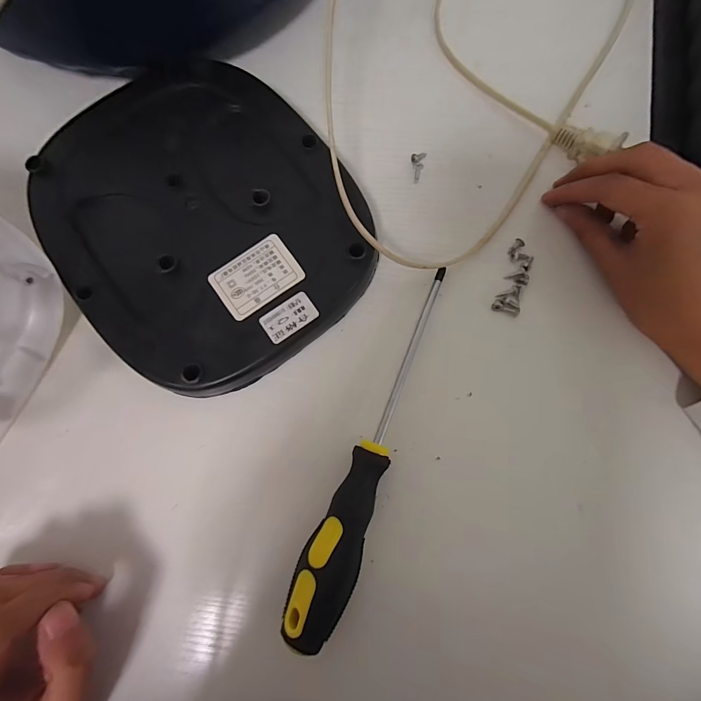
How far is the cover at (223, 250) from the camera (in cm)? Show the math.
Edge pixels: (106, 95), (284, 363)
Actual span parallel to the image plane ~ 20.5 cm
Span in pixels = sqrt((284 - 106)**2 + (363 - 95)**2) = 322 px
Focal length ~ 350 px
Depth = focal length * actual span / span in pixels = 350 * 20.5 / 322 = 22.3 cm
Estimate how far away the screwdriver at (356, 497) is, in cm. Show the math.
Edge pixels: (438, 270), (309, 656)
Actual span parallel to the image plane ~ 23.7 cm
Span in pixels = sqrt((438 - 309)**2 + (656 - 270)**2) = 407 px
Depth = focal length * actual span / span in pixels = 350 * 23.7 / 407 = 20.4 cm
